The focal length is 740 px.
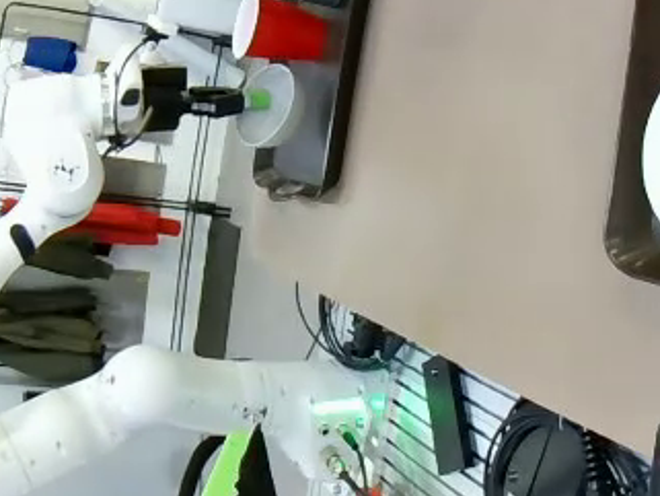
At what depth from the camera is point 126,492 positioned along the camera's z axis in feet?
14.659

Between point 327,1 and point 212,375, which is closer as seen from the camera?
point 327,1

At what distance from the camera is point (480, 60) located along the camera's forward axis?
2.203ft

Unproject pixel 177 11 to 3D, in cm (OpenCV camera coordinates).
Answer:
(-94.1, -140.3, 429.1)

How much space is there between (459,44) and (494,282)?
24.3 centimetres

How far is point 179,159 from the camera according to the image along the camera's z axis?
4479 millimetres

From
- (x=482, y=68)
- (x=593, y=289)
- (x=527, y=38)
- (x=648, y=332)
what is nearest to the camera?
(x=648, y=332)

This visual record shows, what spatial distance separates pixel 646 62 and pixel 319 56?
2.033ft

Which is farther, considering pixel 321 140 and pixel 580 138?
pixel 321 140

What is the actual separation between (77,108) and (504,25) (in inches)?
20.74

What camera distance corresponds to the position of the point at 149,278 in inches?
175.55

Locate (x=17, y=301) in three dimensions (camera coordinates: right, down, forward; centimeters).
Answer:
(-183.0, 31.0, 410.6)

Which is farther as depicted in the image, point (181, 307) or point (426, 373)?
point (181, 307)

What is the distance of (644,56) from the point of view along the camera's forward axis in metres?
0.457

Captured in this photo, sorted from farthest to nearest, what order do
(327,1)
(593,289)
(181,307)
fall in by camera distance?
(181,307) > (327,1) > (593,289)

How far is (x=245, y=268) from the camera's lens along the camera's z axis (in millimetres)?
4300

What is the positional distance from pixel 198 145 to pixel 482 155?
13.142 feet

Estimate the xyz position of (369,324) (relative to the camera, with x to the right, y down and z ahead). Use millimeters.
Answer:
(55, 108, 1061)

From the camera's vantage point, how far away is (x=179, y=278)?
14.830ft

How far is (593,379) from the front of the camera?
50.7 cm

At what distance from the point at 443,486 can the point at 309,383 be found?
0.871 feet

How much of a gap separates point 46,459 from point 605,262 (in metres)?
0.757

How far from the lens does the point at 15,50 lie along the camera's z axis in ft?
14.025
